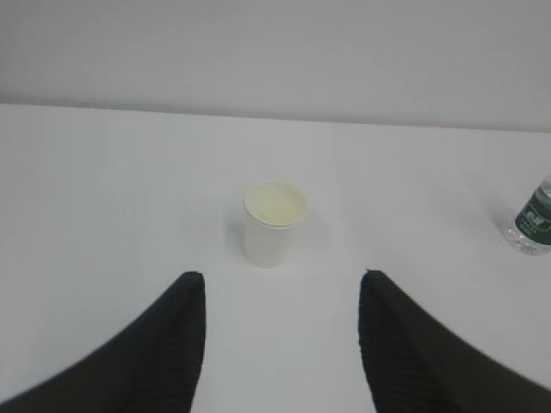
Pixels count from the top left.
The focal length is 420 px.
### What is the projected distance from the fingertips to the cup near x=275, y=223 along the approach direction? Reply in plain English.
About 33.7 centimetres, forward only.

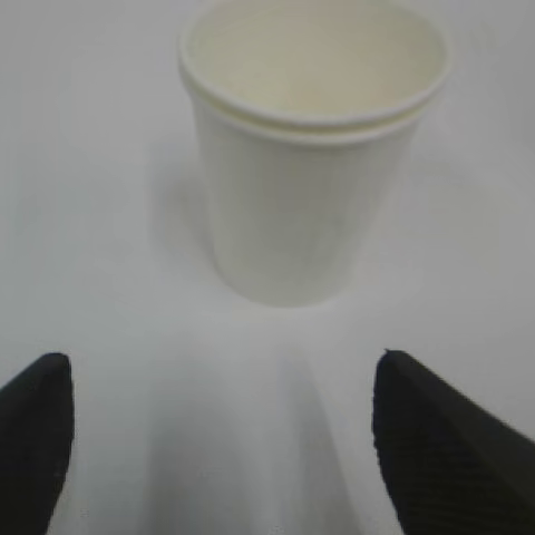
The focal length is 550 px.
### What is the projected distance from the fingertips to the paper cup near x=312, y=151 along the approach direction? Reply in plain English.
About 2.7 centimetres, forward only.

